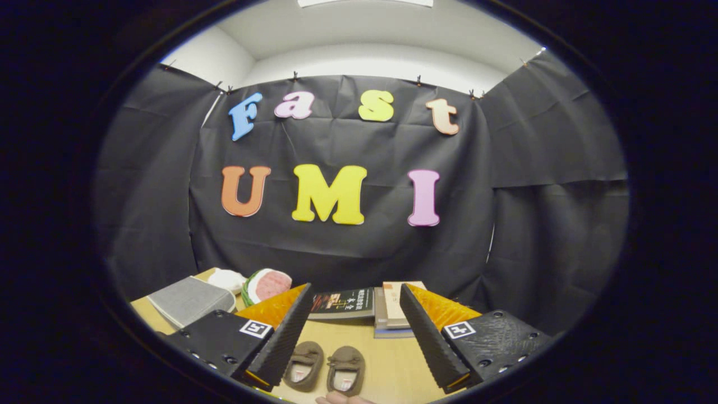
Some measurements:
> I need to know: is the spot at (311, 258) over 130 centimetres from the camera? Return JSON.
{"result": false}
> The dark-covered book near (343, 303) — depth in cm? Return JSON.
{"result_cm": 53.1}
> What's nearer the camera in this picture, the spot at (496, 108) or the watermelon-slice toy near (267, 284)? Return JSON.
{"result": "watermelon-slice toy near (267, 284)"}
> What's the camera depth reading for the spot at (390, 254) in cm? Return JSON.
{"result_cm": 83.9}
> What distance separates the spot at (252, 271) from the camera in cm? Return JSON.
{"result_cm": 81.0}
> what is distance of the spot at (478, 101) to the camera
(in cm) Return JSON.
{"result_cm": 88.2}
